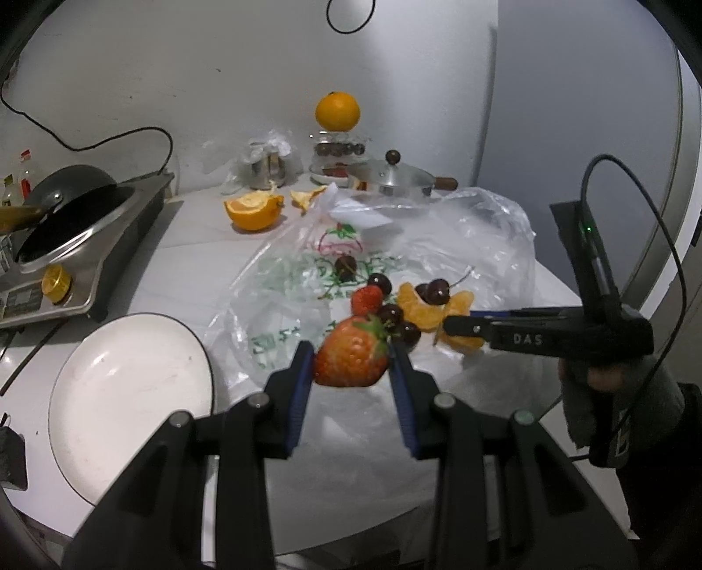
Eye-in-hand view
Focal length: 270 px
How big is the depth gap between pixel 312,290 and pixel 295,492, in centimetres? Roughly is fine. Digits only.
15
How big is the depth gap between pixel 524,189 and pixel 394,268, in centimetres? Roughly is fine. Digits only.
16
How big is the depth gap between pixel 532,157 and pixel 260,295, in centimetres? Roughly is fine. Digits only.
21
For this image, determine the depth of pixel 173,181. Measure in centimetres. Roughly is fine. Digits only.
53
What is the true 3D distance from pixel 394,268 to pixel 532,157, in centimetres? Roughly is fine. Digits only.
45
